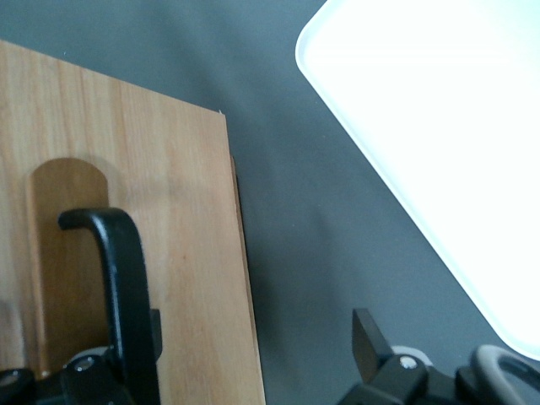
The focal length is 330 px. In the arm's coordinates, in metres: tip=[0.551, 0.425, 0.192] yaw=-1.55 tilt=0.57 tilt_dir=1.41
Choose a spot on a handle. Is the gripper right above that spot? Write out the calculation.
Handle: pixel (126, 287)
Going straight down, the gripper lands at: (374, 248)
Offset right in the image ≈ -0.009 m
Offset up in the image ≈ 0.027 m, ignoring height (the point only appears below the landing spot because of the viewpoint)
Image right, in the arm's axes = (cos(yaw), sin(yaw)) = (cos(-1.55), sin(-1.55)) = (0.021, -1.000)
Image up, in the arm's axes = (-sin(yaw), cos(yaw)) = (1.000, 0.021)
Move = offset right × image right + offset up × image up = -0.009 × (0.021, -1.000) + 0.027 × (1.000, 0.021) = (0.027, 0.010) m
Target = tip + move = (0.551, 0.425) + (0.027, 0.010) = (0.578, 0.435) m
Length of the move = √(0.027² + 0.010²) = 0.029 m
Lined up (within 0.02 m)? 0.029 ≥ 0.02, so no
